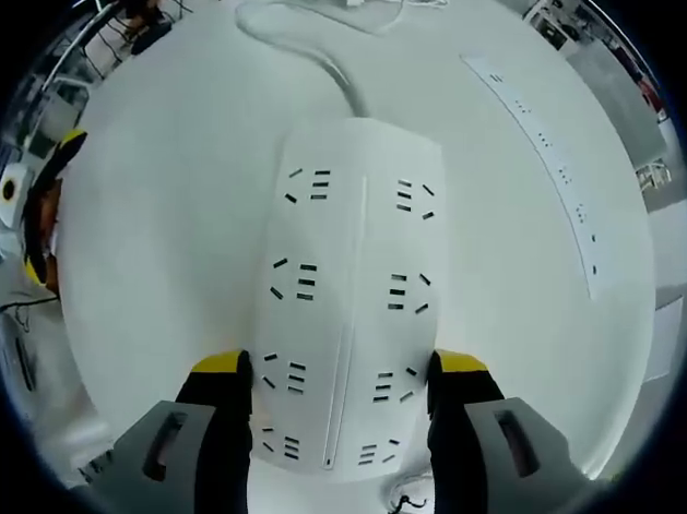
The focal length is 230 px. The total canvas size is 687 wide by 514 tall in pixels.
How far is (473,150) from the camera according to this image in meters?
0.14

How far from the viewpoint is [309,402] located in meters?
0.10

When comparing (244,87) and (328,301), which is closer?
(328,301)

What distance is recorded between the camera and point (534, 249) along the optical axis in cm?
13.3

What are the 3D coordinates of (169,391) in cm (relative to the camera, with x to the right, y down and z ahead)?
(-13.5, 10.6, 11.9)

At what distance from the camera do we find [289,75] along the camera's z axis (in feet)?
0.47

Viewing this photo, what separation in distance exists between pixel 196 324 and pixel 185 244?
5.4cm

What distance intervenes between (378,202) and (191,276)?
12.3 cm

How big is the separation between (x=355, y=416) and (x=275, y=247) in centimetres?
9.7

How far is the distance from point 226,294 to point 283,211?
6.2 centimetres

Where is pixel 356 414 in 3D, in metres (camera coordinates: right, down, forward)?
(0.007, 0.080, 0.097)

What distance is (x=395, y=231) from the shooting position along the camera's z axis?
0.11 m

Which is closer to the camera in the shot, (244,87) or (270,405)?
(270,405)

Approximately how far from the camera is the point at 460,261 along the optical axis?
0.13 m

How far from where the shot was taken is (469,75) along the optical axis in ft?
0.50

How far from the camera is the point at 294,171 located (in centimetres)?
11.8

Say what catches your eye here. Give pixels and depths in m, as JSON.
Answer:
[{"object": "power strip", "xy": [346, 311], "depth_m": 0.104}, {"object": "table", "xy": [155, 234], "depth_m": 0.129}]

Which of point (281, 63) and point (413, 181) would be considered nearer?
point (413, 181)
